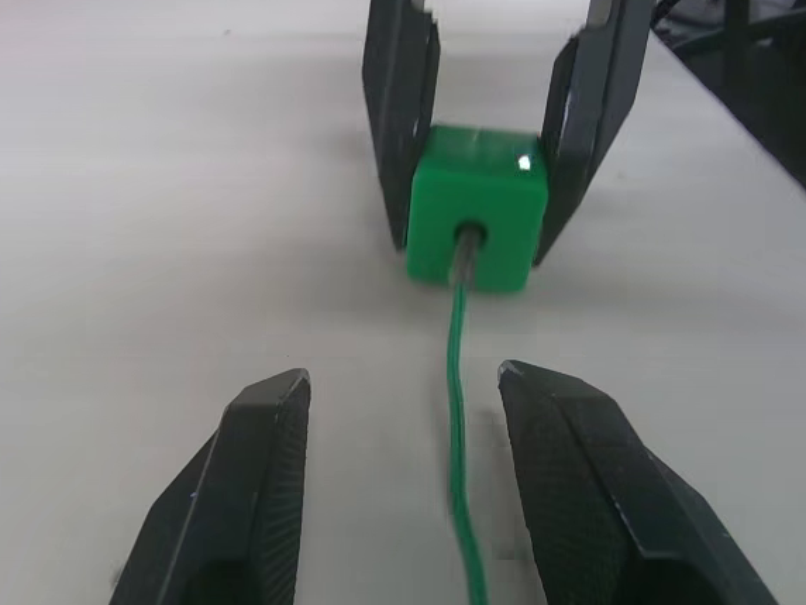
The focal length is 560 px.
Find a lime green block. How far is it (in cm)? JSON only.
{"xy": [484, 178], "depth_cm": 11.0}
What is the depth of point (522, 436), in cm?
8.4
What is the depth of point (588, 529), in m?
0.063
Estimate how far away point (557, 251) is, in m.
0.140
